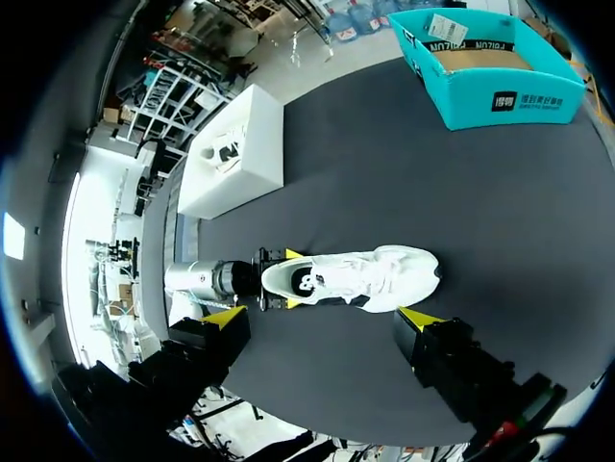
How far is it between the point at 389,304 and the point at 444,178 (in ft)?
0.790

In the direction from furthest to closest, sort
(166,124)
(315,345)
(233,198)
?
(166,124), (233,198), (315,345)

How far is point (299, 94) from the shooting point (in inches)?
65.29

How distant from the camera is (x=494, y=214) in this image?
253 millimetres

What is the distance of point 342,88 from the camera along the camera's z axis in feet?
1.459

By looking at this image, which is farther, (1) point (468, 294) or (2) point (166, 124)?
(2) point (166, 124)

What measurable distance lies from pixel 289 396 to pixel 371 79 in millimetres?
870

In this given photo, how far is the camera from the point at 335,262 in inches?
11.85

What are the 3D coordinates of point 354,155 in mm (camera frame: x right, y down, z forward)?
(69, -175, 406)

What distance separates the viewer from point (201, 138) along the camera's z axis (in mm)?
581

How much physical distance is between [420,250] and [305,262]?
189 millimetres

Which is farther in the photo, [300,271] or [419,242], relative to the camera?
[300,271]

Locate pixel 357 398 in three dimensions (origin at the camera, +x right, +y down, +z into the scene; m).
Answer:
(0.078, 0.351, 0.329)

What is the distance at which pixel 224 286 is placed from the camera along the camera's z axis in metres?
0.342

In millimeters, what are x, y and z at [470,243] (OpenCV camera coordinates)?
(250, 12, 274)

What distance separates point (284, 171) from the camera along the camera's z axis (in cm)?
50.1

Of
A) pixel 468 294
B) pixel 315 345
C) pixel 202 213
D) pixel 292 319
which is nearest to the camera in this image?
pixel 468 294

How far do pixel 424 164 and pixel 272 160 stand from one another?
0.346 metres

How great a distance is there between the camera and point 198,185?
0.621 metres

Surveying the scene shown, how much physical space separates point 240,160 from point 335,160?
0.679ft

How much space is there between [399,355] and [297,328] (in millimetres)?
232

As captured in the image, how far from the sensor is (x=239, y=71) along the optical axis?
233.0 cm

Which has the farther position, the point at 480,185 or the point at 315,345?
the point at 315,345
